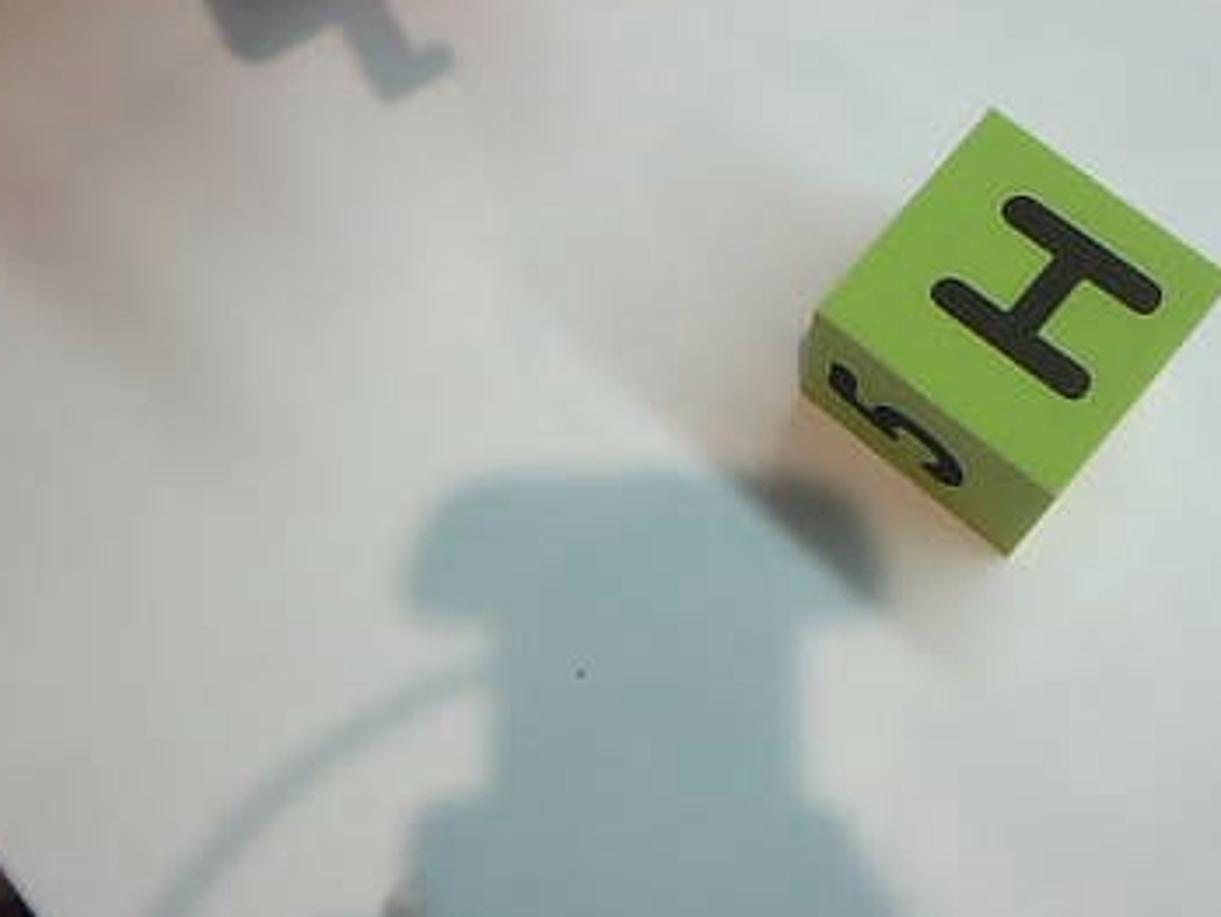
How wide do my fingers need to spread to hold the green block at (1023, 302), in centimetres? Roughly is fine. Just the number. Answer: 5
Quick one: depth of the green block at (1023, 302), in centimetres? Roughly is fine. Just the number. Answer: 27
